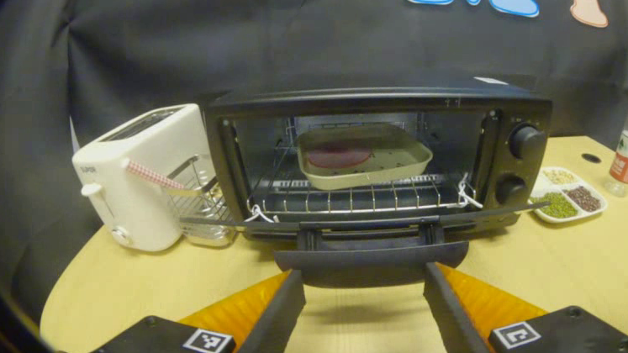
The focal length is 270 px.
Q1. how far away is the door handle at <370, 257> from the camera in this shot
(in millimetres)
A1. Somewhere near 148 millimetres.

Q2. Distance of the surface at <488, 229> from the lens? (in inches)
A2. Somewhere near 10.9 inches.

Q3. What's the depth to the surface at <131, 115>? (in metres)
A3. About 0.600 metres from the camera.

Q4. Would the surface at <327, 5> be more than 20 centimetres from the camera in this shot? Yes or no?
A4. yes

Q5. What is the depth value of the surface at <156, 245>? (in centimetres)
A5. 32.7 centimetres from the camera.

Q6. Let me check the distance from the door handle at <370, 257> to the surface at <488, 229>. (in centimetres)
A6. 22.4 centimetres or so.

